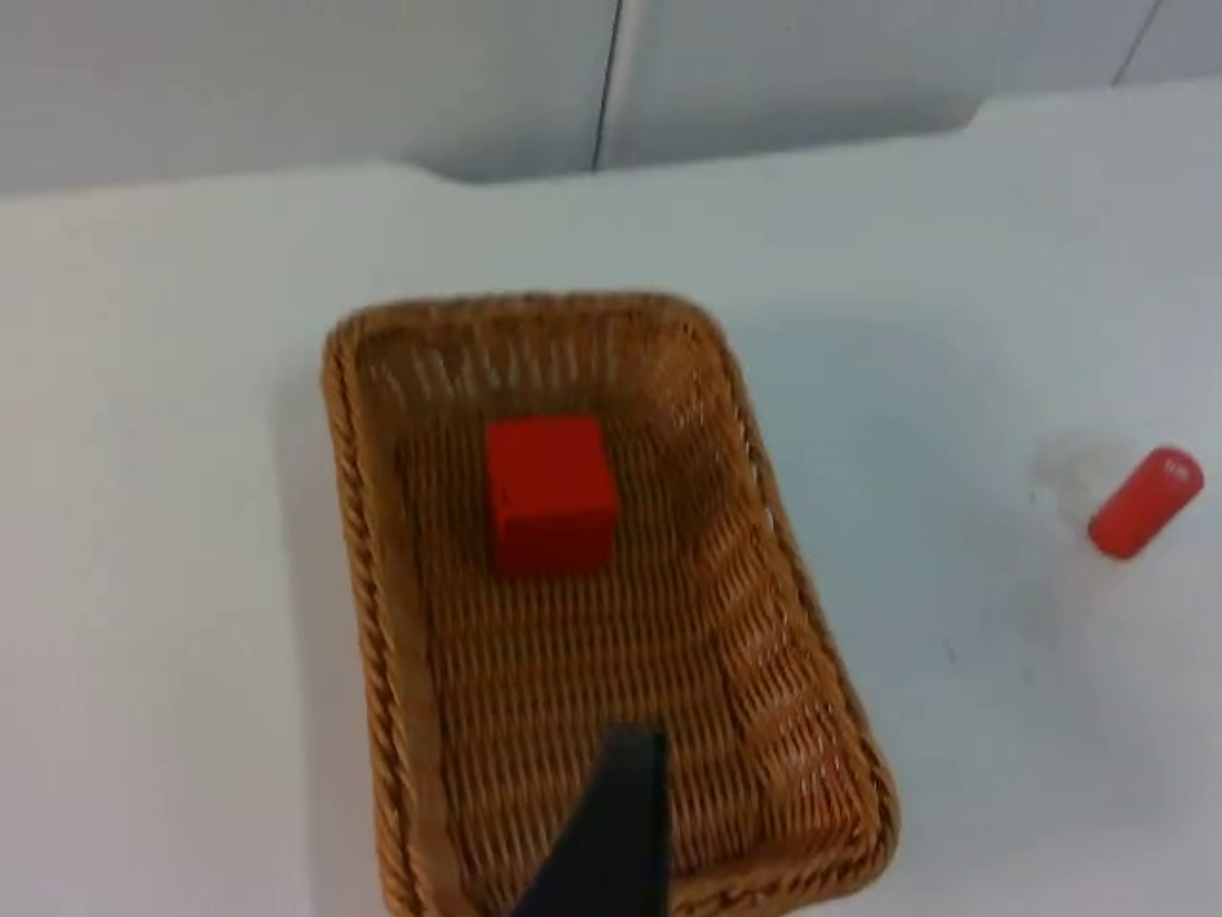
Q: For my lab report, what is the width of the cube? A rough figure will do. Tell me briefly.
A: Probably around 6 centimetres.
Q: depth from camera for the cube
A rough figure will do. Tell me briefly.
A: Roughly 49 centimetres.
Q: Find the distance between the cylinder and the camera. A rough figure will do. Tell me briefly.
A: Around 58 centimetres.
